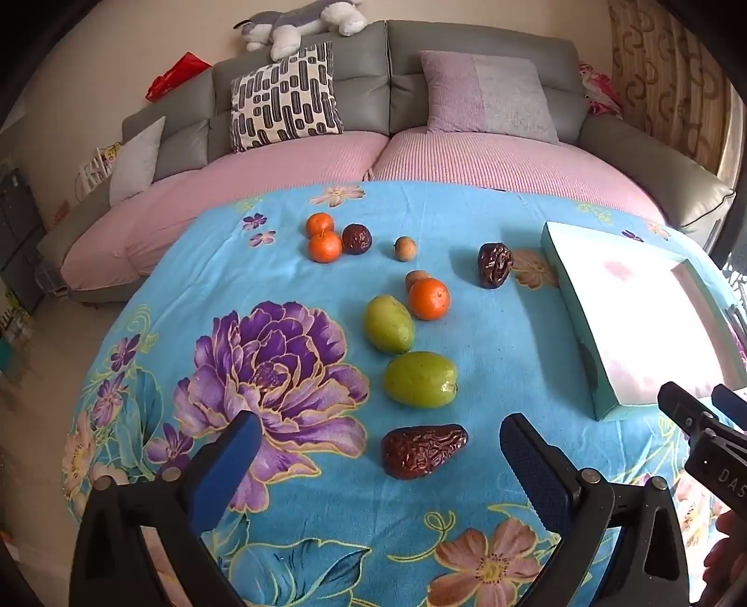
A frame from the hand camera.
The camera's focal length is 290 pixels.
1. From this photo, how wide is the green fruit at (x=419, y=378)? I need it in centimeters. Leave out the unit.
4.8
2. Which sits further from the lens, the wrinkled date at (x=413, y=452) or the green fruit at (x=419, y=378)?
green fruit
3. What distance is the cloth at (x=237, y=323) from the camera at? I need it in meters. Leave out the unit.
0.254
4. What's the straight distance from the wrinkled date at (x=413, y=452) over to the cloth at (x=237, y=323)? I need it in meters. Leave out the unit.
0.202
